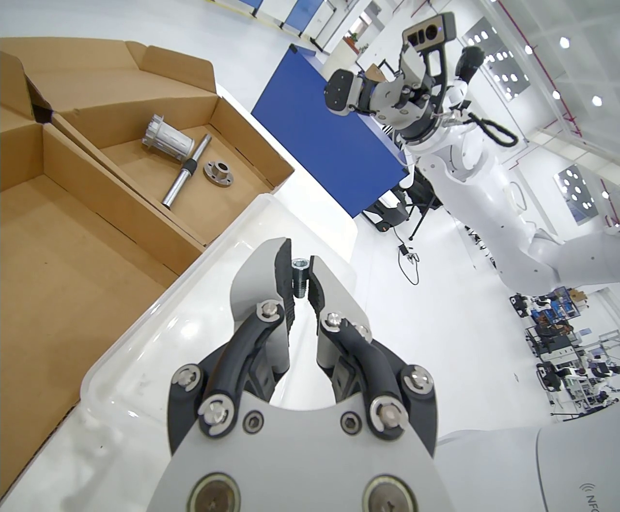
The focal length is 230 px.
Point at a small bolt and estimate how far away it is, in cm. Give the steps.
Pixel: (301, 282)
Edges: (300, 258), (300, 298)
Apparent size = 298 − 258 = 40 px
Actual size ≈ 2.2 cm
Depth = focal length × actual size ÷ apparent size = 230 × 2.2 ÷ 40 = 12.7 cm
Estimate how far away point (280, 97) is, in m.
0.84
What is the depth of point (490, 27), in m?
4.38
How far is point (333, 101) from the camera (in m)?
0.34
